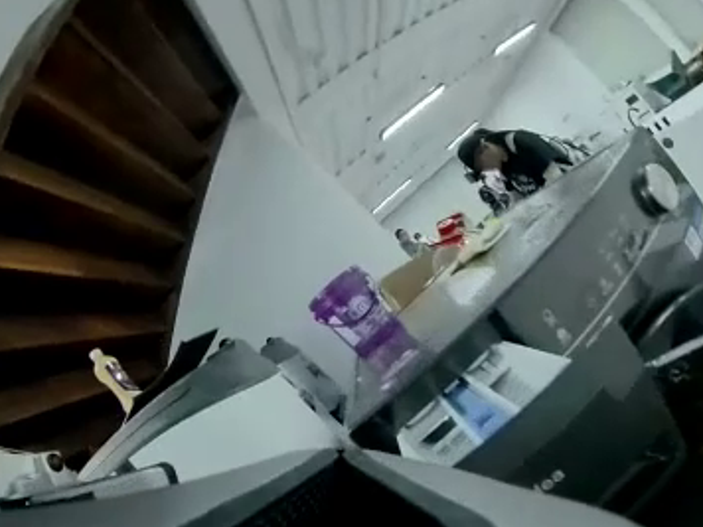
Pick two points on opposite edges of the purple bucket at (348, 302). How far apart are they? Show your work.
True size ≈ 12.8 cm
Edges: (346, 343), (385, 304)
Size in the image = sqrt((385 - 346)^2 + (343 - 304)^2) = 55 px
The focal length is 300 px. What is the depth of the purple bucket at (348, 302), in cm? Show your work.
Depth = focal length * true size / size in the image = 300 * 12.8 / 55 = 69.8 cm
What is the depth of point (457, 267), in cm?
64.0
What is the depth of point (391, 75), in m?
2.863
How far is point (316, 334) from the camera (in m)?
1.720
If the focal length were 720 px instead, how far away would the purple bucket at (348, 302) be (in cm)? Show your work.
Depth = focal length * true size / size in the image = 720 * 12.8 / 55 = 167.6 cm
